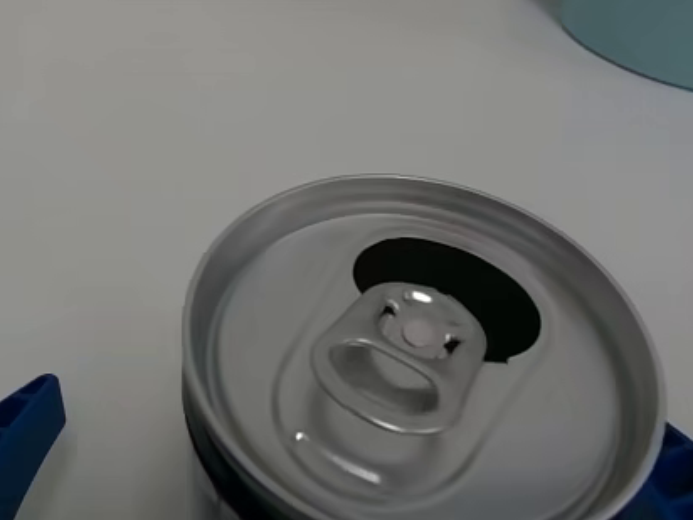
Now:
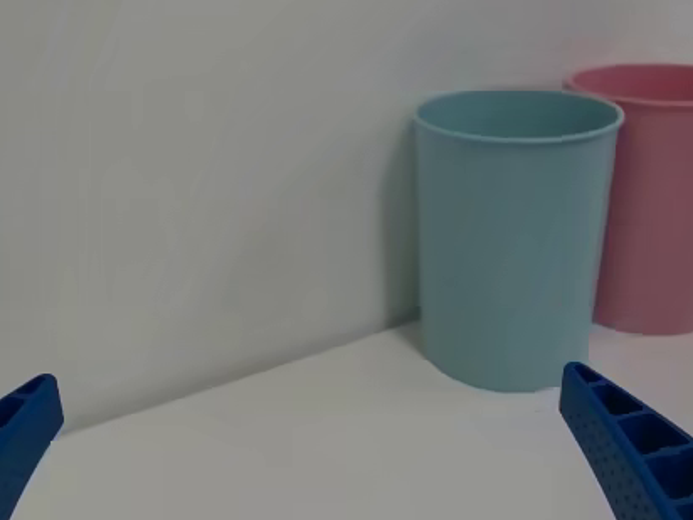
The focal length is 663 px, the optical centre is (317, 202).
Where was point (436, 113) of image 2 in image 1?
out of view
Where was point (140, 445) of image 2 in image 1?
[145, 6]
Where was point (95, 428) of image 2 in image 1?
out of view
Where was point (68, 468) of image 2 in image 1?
[46, 3]
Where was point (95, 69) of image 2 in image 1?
out of view
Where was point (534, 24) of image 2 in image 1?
out of view
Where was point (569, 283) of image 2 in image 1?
out of view
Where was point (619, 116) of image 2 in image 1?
out of view
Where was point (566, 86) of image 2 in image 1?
out of view
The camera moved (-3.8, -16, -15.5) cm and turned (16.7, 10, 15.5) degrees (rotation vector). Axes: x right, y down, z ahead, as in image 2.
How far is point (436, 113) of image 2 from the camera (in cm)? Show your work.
Same point in image 1: out of view, so can't triangulate
Depth ≈ 58.0 cm
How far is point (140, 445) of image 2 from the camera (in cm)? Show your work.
Same point in image 1: (145, 6)
Lens distortion: small
With the camera's turn undone = (145, 6) rotated by (-16.7, -10, -15.5) degrees = (0, 267)
Disparity in y = 267 - 445 = -178 px
Pixels from centre = 267 - 202 = 65 px
Depth = (focal length × move down - pixels from centre × move ahead) / disparity = (663 × (-16) - 65 × (-15.5)) / (-178) = (-10608 - (-1007.5)) / (-178) = -9600.5 / (-178) = 53.9 cm
